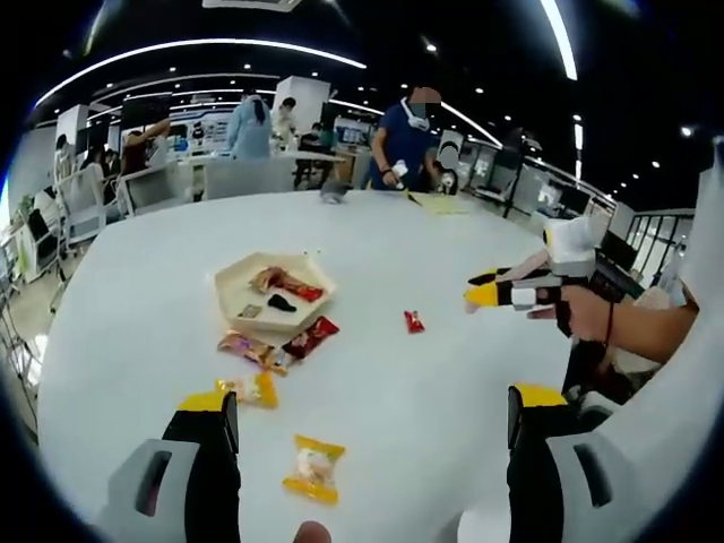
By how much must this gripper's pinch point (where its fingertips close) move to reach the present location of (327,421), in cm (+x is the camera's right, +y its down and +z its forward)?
(-4.4, 11.0, 11.2)

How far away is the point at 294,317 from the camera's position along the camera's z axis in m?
0.360

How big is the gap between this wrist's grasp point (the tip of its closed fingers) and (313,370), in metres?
0.195

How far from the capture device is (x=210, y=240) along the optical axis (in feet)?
1.713

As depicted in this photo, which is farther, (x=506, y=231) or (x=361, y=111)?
(x=361, y=111)

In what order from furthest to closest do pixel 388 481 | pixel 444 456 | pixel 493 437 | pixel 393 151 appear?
pixel 393 151
pixel 493 437
pixel 444 456
pixel 388 481

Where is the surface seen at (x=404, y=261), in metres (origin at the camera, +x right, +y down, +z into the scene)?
(0.093, -0.045, 0.610)

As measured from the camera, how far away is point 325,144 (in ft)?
11.425

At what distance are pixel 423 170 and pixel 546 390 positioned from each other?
169.2 cm

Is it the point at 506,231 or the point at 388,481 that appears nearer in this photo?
the point at 388,481

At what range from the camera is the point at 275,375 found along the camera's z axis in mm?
273

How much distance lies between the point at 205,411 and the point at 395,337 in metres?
0.328

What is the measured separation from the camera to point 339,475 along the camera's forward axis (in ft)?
0.599

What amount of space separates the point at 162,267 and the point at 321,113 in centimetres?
368.8

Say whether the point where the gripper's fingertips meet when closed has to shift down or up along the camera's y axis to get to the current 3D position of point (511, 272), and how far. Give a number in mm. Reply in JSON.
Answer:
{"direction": "up", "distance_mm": 61}

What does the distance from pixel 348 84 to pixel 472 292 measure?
246.82 inches

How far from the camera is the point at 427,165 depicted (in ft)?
4.943

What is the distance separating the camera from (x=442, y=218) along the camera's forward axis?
1077 millimetres

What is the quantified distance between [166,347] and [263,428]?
19.3cm

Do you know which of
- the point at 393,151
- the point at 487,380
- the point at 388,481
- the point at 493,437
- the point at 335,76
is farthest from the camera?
the point at 335,76

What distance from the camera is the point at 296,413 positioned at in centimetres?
23.6

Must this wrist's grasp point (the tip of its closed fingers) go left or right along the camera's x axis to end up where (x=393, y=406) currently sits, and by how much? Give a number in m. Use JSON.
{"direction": "right", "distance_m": 0.034}

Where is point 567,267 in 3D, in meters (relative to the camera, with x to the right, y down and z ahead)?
(0.233, -0.014, 0.209)

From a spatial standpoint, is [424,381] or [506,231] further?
[506,231]

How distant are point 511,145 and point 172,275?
7.812 feet

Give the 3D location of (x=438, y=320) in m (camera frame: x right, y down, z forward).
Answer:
(0.131, 0.077, 0.432)

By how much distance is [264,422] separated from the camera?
0.704 feet
